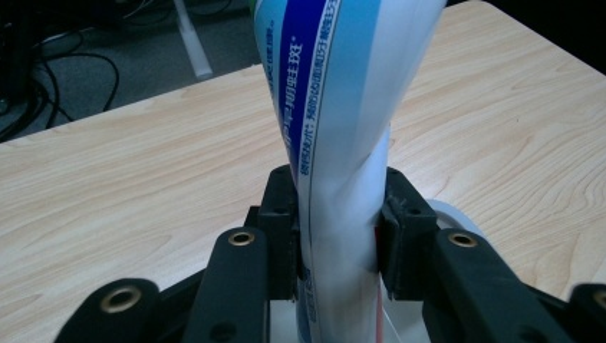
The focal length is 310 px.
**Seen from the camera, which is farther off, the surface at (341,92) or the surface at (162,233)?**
the surface at (162,233)

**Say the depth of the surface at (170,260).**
approximately 24.8 cm

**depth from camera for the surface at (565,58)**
approximately 39.4 cm

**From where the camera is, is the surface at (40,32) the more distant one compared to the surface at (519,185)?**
yes

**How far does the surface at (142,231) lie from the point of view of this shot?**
approximately 26.1 cm

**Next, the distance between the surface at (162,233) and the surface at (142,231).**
approximately 1.7 cm

